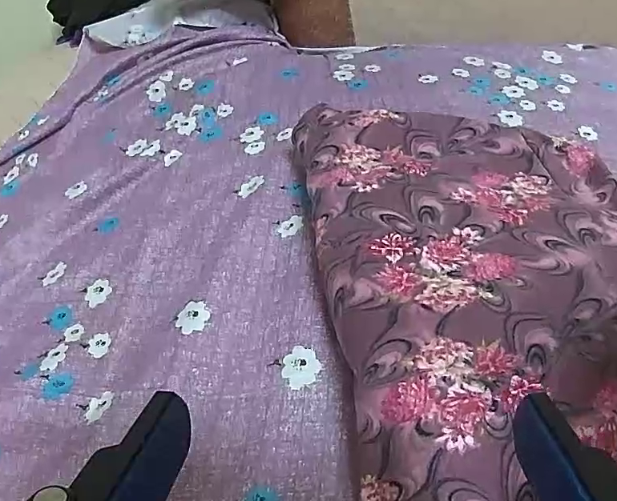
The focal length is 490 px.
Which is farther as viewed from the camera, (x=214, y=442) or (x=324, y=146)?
(x=324, y=146)

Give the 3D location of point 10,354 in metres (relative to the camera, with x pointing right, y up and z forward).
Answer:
(-0.223, -0.074, 0.315)

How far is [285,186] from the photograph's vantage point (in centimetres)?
39.8

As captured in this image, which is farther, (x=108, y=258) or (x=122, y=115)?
(x=122, y=115)

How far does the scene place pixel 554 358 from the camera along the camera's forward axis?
0.707 feet

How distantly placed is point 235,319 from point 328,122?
6.48 inches

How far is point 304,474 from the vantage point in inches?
9.22

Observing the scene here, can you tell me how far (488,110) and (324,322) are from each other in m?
0.278

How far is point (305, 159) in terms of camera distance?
36.6 centimetres

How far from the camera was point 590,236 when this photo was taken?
0.266 meters

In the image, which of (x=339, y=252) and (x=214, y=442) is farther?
(x=339, y=252)

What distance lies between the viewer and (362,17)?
571mm

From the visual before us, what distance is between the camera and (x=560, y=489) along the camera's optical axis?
0.080m

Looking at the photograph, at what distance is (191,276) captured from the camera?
1.122 ft

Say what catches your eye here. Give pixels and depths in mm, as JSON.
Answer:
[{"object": "bed", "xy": [122, 289], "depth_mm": 344}, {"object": "folded cloth", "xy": [514, 321], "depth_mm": 236}]

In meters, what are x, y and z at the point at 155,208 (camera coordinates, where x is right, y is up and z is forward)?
(-0.129, 0.035, 0.402)

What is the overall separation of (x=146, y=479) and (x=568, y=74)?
1.827 feet

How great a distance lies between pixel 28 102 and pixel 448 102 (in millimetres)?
552
